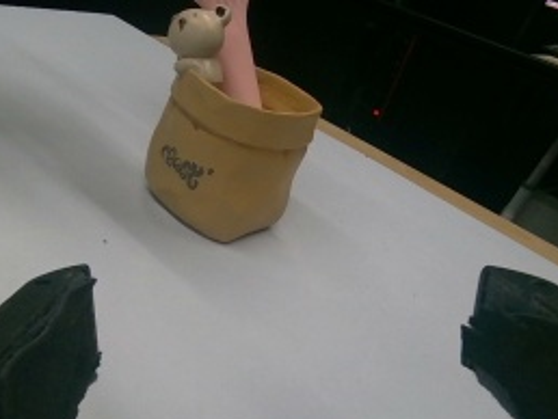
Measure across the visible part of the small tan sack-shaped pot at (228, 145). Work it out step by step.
True size ≈ 7.5 cm
Opposite edges: (159, 124), (292, 175)
Size in pixels = √((292 - 159)² + (175 - 124)²) = 142 px
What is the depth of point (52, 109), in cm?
33.8
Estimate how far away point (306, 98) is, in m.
0.253
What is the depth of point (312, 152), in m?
0.407
